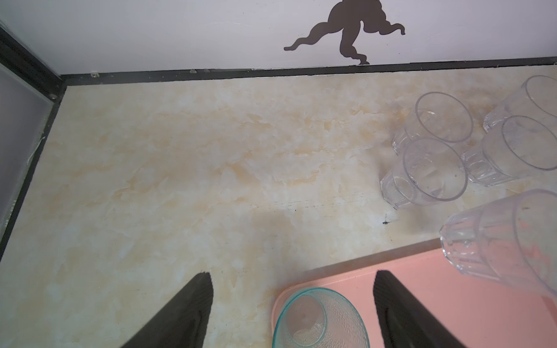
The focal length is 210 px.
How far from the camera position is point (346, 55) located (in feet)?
1.47

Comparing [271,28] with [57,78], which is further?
[57,78]

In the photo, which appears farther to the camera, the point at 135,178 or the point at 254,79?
the point at 254,79

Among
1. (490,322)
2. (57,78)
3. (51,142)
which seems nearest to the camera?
(490,322)

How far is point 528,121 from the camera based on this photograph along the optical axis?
0.973ft

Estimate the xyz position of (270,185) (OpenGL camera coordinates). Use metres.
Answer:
(-0.011, -0.016, -0.346)

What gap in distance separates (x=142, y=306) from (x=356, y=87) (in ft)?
1.58

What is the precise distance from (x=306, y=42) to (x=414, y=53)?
255 mm

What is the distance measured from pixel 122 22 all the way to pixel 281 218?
403 mm

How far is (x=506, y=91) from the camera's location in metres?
0.42

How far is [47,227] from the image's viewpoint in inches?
12.73

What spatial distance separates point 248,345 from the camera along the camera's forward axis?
0.27m

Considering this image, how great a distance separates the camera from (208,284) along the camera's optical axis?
0.10 m

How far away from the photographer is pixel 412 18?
396 mm

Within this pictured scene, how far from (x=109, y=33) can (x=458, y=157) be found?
57.9cm

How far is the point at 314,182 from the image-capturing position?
348 mm

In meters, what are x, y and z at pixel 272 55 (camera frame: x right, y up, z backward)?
(-0.011, 0.232, -0.436)
